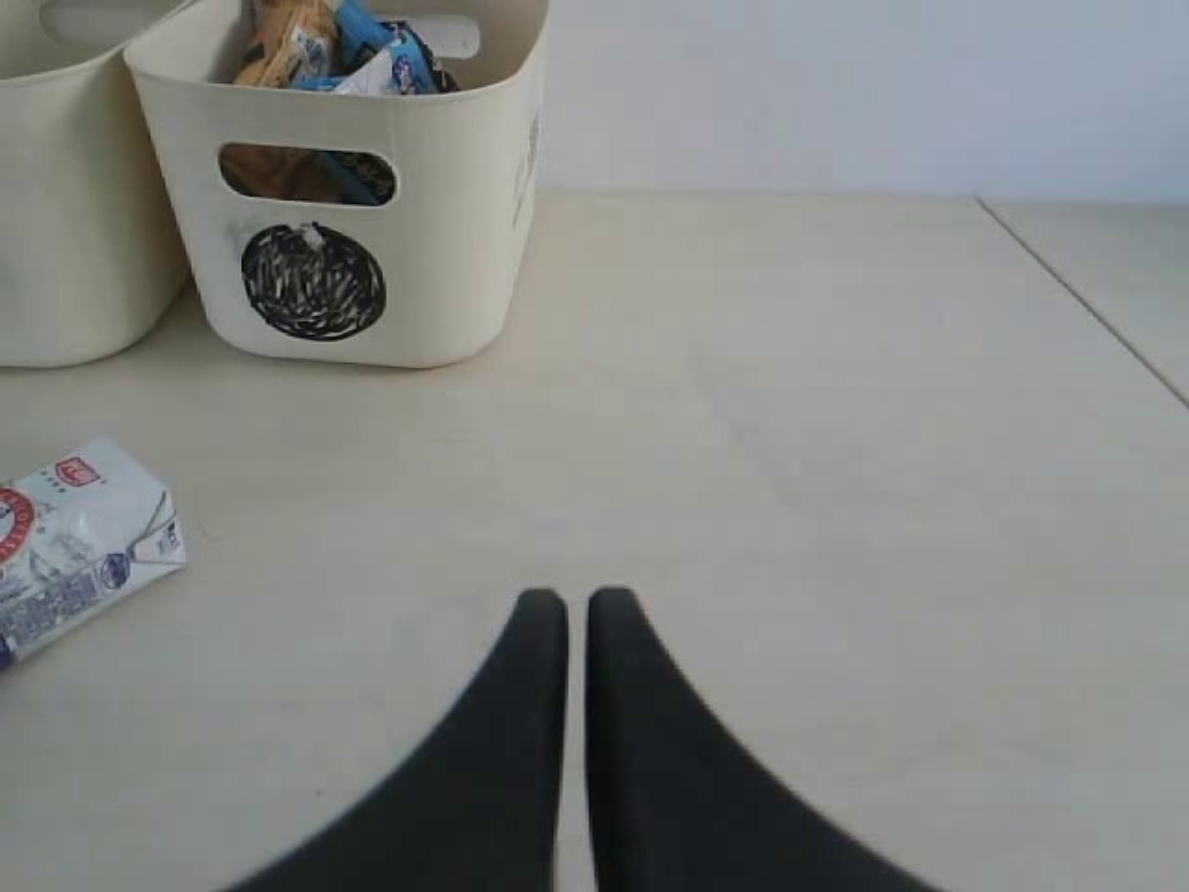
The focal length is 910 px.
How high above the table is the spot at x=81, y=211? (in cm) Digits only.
8.3

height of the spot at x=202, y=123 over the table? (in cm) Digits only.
12.8

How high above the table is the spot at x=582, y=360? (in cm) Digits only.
0.0

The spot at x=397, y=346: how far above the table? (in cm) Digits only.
1.9

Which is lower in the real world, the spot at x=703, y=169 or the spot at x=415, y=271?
spot at x=703, y=169

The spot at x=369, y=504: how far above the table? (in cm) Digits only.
0.0

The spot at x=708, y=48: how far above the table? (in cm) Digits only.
10.5

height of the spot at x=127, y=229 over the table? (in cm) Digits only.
6.5

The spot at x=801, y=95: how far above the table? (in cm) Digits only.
7.6

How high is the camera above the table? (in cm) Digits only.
26.9

